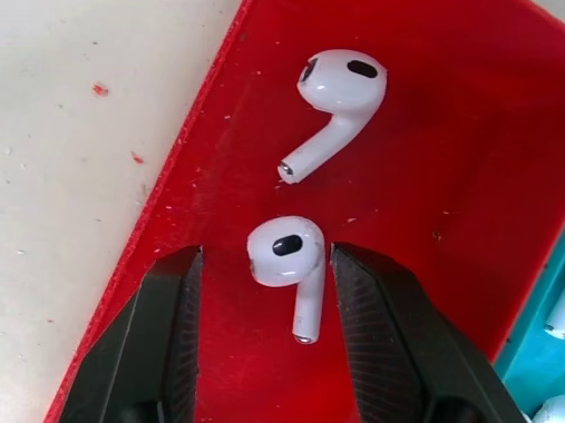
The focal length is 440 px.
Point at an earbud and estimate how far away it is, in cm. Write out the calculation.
Position in the image: (286, 247)
Endpoints: (255, 279), (323, 279)
Size in the image = 323 − 255 = 68 px
Physical size ≈ 1.8 cm
Distance = focal length × physical size ÷ size in the image = 440 × 1.8 ÷ 68 = 11.6 cm
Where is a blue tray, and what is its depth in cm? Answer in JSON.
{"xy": [538, 366], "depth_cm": 13.6}
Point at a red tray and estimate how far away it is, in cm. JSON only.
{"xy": [463, 178], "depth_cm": 12.2}
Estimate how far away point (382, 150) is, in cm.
11.7
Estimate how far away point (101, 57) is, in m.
0.109
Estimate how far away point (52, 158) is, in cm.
11.0
